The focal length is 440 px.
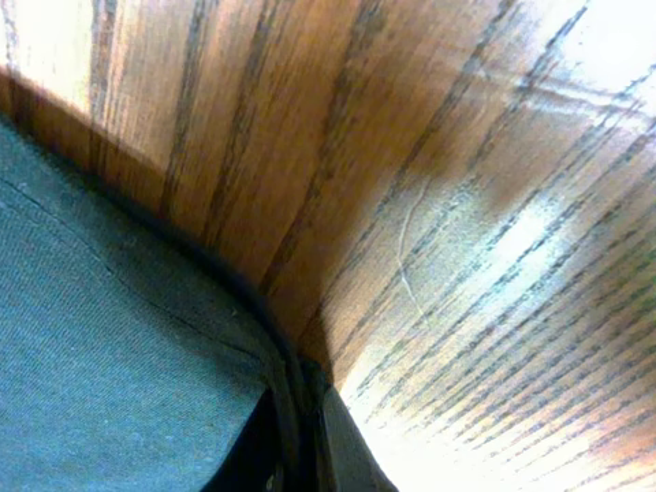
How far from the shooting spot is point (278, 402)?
81 millimetres

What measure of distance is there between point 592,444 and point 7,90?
127mm

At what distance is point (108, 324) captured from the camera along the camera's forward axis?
8.5cm

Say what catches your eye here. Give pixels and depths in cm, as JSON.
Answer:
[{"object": "T-shirt", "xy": [29, 328], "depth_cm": 9.0}]

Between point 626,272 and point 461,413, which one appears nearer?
point 626,272

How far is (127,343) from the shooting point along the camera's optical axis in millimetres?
89

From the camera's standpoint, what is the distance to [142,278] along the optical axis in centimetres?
7.6

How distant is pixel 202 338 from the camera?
8.5 cm

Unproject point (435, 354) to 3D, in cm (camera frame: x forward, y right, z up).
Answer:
(8.5, 2.0, -2.0)

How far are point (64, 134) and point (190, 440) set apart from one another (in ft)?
0.272

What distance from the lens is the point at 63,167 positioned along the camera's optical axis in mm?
64

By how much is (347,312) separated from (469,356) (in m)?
0.025

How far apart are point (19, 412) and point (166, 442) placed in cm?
4.2

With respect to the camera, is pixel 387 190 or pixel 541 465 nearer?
pixel 387 190

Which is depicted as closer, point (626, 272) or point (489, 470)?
point (626, 272)

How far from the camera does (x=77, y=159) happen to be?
0.064m

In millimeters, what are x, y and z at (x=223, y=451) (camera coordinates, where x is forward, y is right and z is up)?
(113, -27, -53)

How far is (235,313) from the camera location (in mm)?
78
